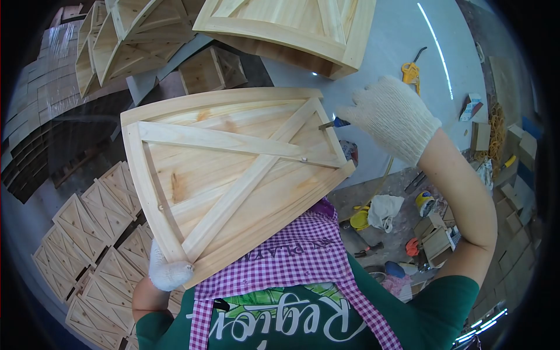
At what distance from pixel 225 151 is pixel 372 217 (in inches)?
21.67

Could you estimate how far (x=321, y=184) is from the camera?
30.5cm

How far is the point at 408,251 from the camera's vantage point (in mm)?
592

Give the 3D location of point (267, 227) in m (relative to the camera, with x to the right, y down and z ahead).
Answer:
(-0.010, 0.066, 0.240)

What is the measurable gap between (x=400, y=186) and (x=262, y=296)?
549mm

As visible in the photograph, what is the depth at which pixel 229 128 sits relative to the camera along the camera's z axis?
0.244 metres

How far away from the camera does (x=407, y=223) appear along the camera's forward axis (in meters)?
0.561

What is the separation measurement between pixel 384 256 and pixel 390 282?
0.624 ft

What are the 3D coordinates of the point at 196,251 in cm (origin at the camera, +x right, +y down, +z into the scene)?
(-9.3, 8.5, 18.4)

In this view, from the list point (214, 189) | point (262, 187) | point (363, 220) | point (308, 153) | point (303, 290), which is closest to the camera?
point (303, 290)

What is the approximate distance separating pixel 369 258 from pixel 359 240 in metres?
0.194

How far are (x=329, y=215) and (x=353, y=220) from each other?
0.206 metres

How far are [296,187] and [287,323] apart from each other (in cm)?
20.2

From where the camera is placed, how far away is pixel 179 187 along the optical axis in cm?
19.7

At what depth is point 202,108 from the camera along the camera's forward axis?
0.226 m

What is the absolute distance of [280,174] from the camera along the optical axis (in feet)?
0.910

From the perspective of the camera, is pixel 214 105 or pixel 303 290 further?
pixel 214 105

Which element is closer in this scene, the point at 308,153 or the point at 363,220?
the point at 308,153

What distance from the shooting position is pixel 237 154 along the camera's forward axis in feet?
0.806

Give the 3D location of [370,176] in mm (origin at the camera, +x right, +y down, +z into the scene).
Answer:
(289, -7, 493)

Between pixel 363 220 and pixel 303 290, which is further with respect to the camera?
pixel 363 220

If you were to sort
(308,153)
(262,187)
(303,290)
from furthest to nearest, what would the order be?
1. (308,153)
2. (262,187)
3. (303,290)

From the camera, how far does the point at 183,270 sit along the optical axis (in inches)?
6.11
